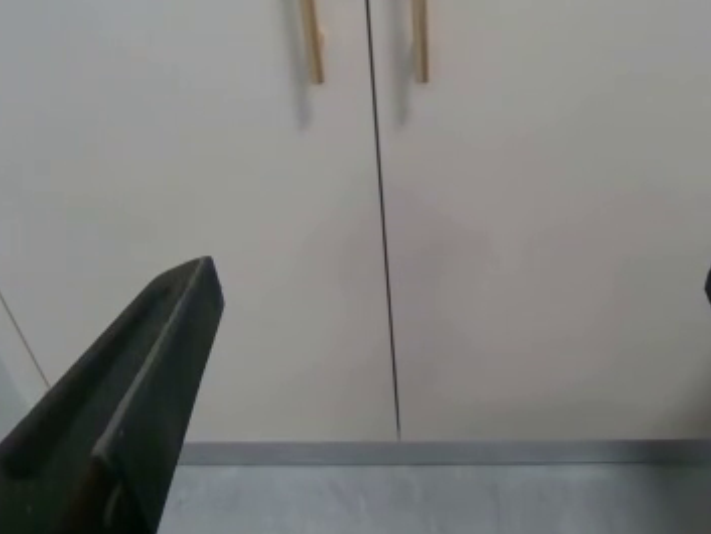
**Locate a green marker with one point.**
no green marker visible

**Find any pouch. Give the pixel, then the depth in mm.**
not visible

